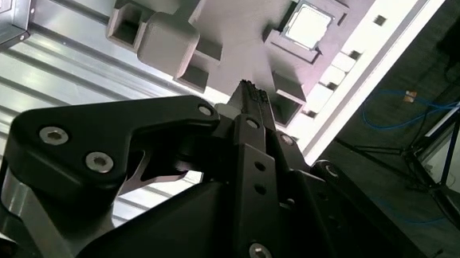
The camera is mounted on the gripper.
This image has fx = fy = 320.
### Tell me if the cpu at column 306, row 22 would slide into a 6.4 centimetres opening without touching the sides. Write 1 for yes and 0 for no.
1

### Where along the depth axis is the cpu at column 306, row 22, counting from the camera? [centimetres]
29.1 centimetres

